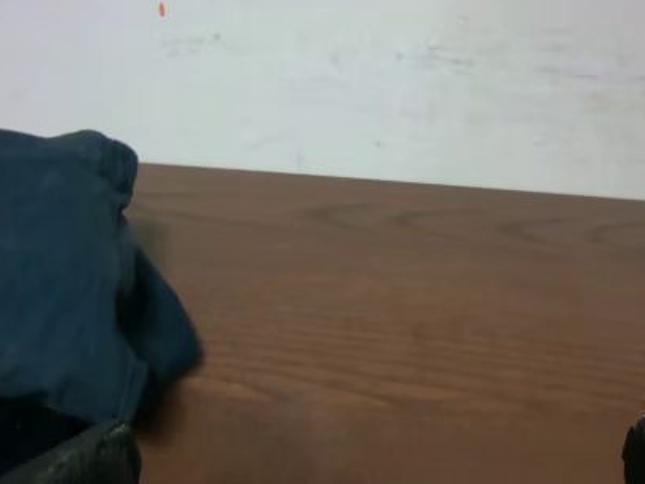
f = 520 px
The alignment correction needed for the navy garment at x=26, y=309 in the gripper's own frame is 15.0 centimeters to the left and 4.1 centimeters down.
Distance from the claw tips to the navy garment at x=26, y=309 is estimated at 19.4 centimeters.
